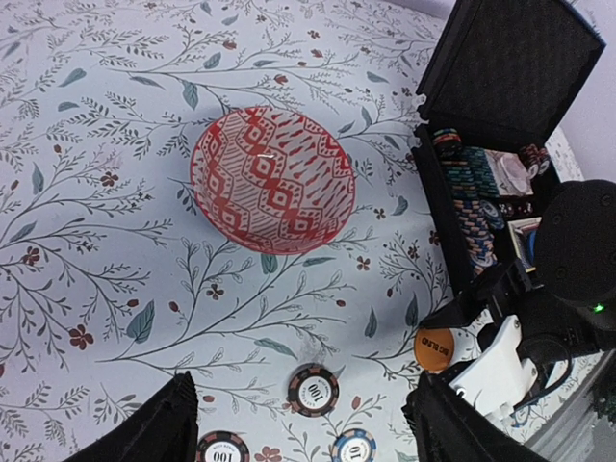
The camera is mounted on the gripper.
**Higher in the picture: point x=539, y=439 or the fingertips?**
the fingertips

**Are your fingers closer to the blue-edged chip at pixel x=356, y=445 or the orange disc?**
blue-edged chip

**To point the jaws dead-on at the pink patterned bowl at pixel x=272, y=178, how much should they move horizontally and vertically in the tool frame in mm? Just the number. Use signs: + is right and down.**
(-28, -7)

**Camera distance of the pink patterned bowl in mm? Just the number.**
271

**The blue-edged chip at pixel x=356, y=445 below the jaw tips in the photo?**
yes

